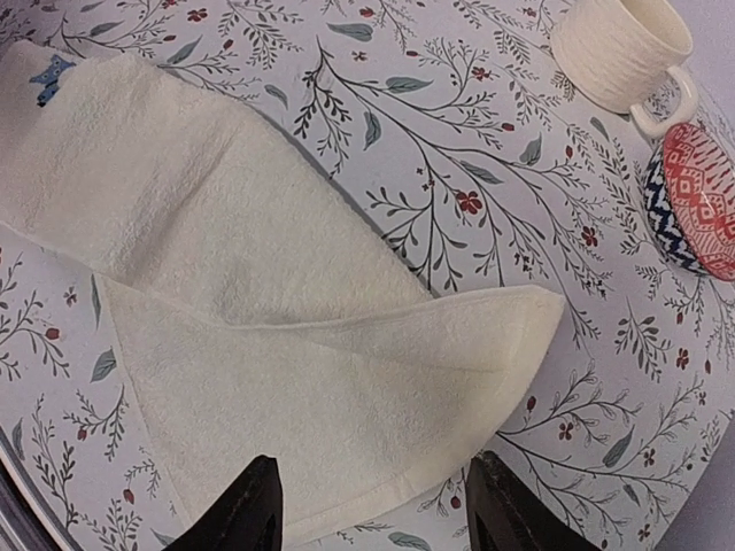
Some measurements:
Prompt: From the middle of the image, which direction, right or left, should a sideways sweep go so that it reaches the border having never met the small reddish bowl @ x=685, y=157?
Response: left

Prompt: Laying a cloth over one half of the frame, left or right, which half leaves the small reddish bowl @ x=685, y=157 uncovered?
Response: left

